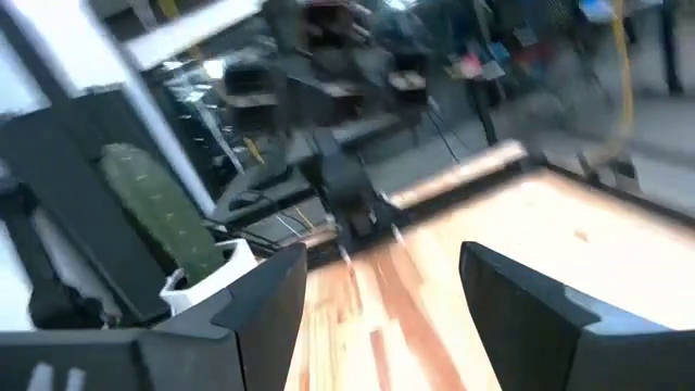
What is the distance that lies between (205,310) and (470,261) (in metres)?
0.067

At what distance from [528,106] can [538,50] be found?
1.268 meters

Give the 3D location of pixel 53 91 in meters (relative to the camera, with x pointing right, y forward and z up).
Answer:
(-0.468, 0.539, 0.160)

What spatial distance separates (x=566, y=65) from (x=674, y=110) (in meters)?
0.847

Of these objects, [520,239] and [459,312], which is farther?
[520,239]

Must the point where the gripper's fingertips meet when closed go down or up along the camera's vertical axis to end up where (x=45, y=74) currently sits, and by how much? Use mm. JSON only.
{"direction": "up", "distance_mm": 203}

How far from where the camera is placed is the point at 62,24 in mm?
2887

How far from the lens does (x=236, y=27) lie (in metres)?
3.323

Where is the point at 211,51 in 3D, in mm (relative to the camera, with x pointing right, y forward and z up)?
(-1382, 3357, 1379)

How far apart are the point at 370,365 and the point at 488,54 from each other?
8.067ft

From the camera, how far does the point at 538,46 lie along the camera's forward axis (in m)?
2.099

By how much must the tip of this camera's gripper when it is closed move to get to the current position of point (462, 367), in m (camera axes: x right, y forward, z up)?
(0.105, 0.266, -0.167)

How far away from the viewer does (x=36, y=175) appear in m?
2.422

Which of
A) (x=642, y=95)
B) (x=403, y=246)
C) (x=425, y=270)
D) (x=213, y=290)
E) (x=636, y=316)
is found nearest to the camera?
(x=636, y=316)

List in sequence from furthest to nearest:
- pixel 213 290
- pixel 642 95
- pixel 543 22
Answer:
pixel 642 95
pixel 543 22
pixel 213 290

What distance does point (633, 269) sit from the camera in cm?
39.8

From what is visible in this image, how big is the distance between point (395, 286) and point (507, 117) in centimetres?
327.8

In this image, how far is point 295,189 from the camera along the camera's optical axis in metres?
1.042

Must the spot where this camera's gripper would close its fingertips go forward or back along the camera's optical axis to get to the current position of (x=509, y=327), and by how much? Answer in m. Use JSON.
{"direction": "back", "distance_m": 0.032}

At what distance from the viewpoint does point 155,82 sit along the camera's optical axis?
11.014 feet

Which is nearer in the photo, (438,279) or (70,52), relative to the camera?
(438,279)

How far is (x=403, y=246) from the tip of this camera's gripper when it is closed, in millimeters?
540

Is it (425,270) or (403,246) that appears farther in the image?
(403,246)

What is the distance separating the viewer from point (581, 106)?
3.067 meters

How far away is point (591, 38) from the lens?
7.017 ft

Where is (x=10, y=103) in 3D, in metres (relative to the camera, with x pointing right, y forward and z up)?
(-2.594, 2.619, 0.686)

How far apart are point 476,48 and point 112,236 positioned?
10.142ft
